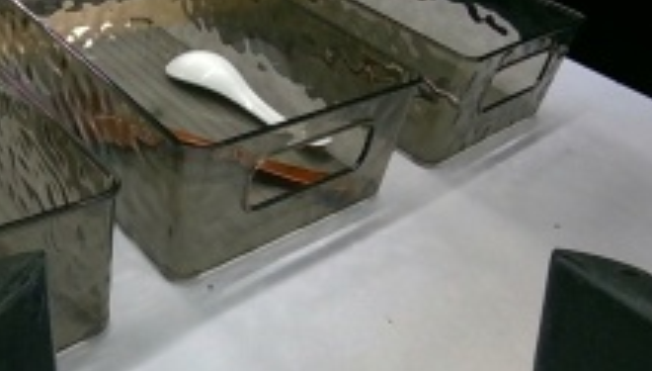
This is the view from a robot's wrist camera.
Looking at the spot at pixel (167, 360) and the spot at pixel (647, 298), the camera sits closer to the spot at pixel (647, 298).
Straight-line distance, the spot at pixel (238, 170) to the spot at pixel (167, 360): 3 in.
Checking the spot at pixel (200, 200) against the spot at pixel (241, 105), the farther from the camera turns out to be the spot at pixel (241, 105).
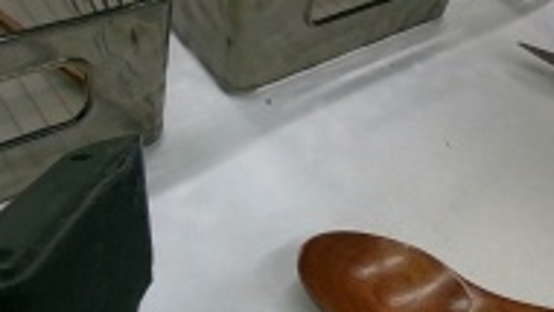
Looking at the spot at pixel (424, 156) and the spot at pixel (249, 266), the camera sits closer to the spot at pixel (249, 266).
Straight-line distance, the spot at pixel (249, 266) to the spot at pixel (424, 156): 4 in.
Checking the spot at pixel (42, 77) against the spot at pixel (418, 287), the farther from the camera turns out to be the spot at pixel (42, 77).
